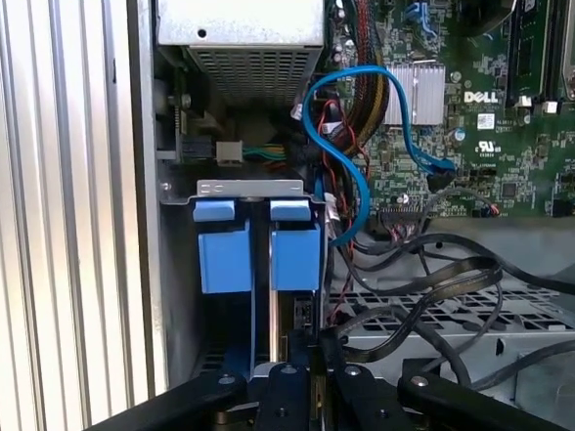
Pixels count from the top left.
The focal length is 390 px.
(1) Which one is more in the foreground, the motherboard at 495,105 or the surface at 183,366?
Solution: the surface at 183,366
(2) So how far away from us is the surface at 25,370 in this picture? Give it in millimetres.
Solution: 312mm
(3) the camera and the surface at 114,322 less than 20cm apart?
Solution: no
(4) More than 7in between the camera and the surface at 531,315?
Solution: yes
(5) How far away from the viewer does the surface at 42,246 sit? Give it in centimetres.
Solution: 30.4cm
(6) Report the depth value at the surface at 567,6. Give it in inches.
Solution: 11.4in
